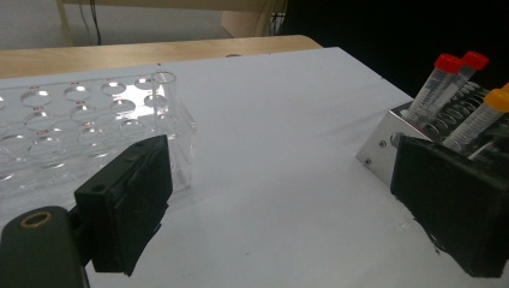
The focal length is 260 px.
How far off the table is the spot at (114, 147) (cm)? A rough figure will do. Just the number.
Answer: 7
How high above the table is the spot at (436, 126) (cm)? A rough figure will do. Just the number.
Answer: 7
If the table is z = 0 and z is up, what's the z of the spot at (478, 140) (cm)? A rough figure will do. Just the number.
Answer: 8
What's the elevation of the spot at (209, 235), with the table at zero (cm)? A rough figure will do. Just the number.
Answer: 0
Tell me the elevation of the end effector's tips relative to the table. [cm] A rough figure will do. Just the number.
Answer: 12
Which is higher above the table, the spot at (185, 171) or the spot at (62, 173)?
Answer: spot at (62, 173)
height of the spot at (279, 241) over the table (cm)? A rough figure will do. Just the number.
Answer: 0
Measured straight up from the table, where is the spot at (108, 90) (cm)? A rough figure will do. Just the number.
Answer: 7
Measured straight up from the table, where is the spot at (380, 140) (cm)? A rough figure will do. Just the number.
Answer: 4
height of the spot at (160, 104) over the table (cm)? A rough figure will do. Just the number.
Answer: 7
